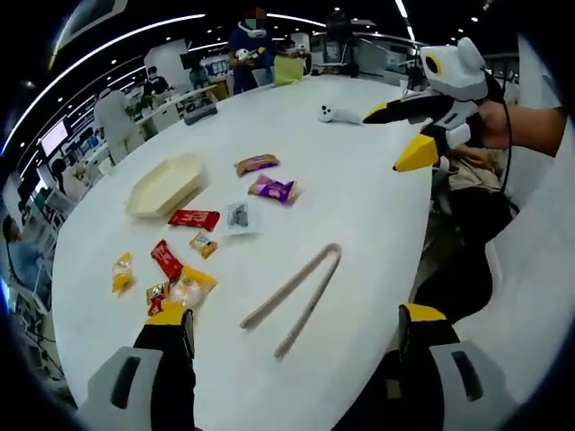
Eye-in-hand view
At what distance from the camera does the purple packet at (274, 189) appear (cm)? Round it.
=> 29
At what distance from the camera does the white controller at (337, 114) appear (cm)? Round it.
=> 49
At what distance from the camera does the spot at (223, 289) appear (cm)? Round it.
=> 21
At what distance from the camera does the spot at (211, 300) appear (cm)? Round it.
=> 20
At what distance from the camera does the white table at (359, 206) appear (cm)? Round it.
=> 27
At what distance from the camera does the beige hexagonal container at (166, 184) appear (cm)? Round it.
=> 37
